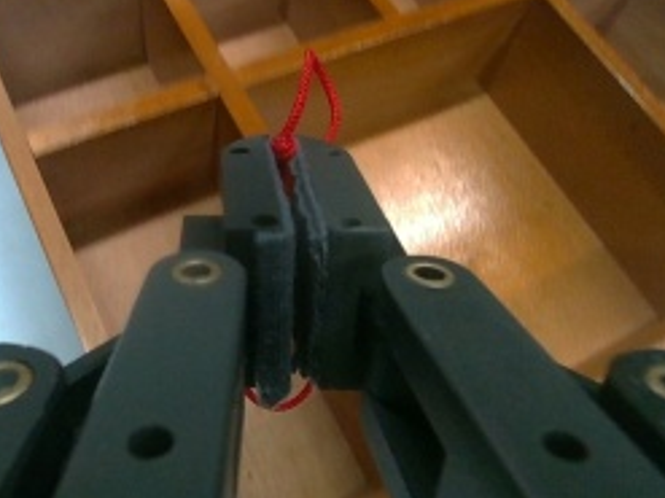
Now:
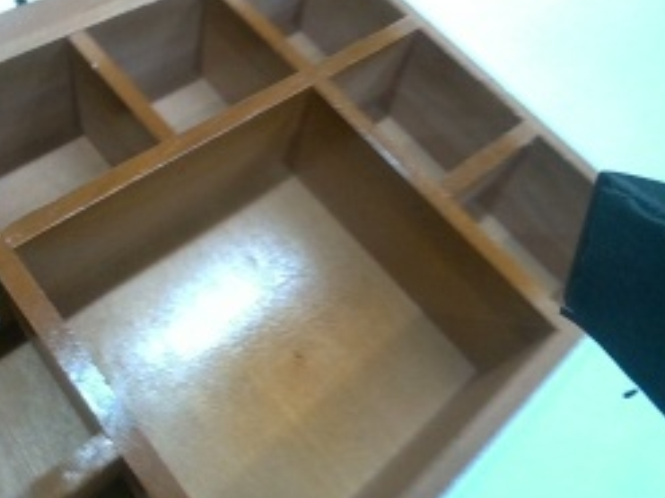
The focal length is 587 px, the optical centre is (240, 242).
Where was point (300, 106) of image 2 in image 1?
[517, 15]
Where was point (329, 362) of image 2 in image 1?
[502, 273]
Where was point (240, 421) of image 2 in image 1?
hidden
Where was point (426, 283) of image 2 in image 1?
[620, 215]
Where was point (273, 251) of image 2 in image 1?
[457, 160]
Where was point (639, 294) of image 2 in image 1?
on the gripper
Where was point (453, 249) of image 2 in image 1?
out of view
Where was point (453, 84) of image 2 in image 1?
out of view
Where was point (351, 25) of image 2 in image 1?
out of view
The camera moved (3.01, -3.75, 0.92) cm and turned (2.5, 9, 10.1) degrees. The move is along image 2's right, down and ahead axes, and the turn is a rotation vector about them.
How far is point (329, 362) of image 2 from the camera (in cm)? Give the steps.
Match in image 1: (502, 273)
Lens distortion: small
Corrected for the turn = (502, 273) rotated by (-2.5, -9, -10.1) degrees = (402, 260)
Disparity in y = 260 - 362 = -102 px
Pixels from centre = 260 - 242 = 18 px
Depth = (focal length * move down - pixels from centre * move ahead) / disparity = (587 * (-3.75) - 18 * 0.92) / (-102) = (-2201.25 - 16.56) / (-102) = -2217.81 / (-102) = 21.7 cm
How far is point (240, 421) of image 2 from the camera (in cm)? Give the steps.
Match in image 1: hidden, so can't triangulate
Estimated depth: about 20.1 cm
